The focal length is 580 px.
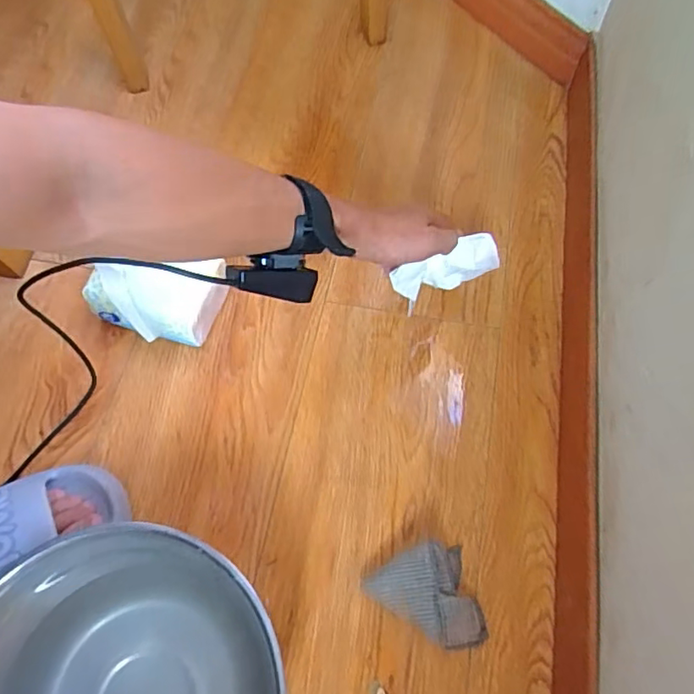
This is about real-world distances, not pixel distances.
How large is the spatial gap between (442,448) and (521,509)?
91mm

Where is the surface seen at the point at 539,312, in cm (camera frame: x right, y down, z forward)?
(20.7, -3.7, 62.1)

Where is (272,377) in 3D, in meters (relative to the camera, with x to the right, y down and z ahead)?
(-0.079, 0.032, 0.604)

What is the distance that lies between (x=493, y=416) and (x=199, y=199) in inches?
14.53

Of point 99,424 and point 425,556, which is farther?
point 99,424

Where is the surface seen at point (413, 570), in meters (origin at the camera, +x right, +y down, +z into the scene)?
(0.056, 0.188, 0.487)

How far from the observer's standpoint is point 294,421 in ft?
1.91

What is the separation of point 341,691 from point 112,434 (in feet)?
1.06

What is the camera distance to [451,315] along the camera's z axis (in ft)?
2.06

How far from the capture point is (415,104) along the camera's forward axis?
2.580 feet

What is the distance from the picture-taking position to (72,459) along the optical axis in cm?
57.1

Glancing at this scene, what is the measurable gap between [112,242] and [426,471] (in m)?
0.35

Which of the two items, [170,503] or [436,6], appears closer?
[170,503]

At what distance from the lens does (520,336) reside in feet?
2.01

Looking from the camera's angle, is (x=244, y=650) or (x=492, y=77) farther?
(x=492, y=77)

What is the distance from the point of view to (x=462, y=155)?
0.73 m

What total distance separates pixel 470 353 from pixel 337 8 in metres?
0.60

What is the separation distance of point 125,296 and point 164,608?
0.30 m

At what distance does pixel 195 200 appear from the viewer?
0.34m

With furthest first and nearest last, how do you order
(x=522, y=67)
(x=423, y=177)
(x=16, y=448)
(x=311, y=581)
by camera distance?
(x=522, y=67)
(x=423, y=177)
(x=16, y=448)
(x=311, y=581)

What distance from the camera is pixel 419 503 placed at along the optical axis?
54.3 cm

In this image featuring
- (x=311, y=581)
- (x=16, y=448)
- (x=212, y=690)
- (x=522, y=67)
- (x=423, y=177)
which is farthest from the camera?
(x=522, y=67)

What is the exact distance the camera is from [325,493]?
1.794ft
